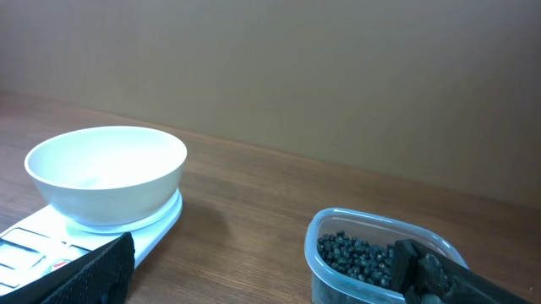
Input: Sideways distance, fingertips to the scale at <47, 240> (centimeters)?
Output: left 24.0
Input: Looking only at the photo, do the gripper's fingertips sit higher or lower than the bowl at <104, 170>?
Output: lower
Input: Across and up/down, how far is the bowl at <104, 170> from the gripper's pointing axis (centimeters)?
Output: left 23.3, then down 11.3
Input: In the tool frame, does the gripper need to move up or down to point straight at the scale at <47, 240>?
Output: down
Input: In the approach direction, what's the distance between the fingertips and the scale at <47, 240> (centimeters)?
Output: 15.5
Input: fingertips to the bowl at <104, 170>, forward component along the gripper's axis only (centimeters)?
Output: 26.6
